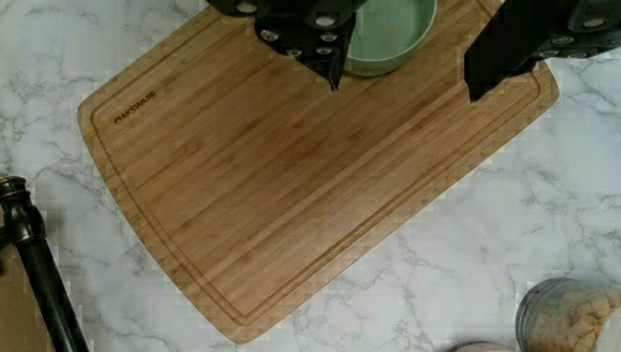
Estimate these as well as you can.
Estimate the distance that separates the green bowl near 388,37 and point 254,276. Roughly 271 millimeters in a straight line.
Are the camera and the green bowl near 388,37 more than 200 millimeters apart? yep
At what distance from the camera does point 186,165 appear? I'd say 452 millimeters.
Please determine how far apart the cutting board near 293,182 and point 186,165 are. The distance is about 109 millimeters.
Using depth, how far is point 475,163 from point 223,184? It's about 249 millimeters.
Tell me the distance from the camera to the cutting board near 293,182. Around 445 millimeters.
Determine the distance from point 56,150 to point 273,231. The distance is about 245 millimeters.
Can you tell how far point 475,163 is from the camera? Its depth is about 446 millimeters.
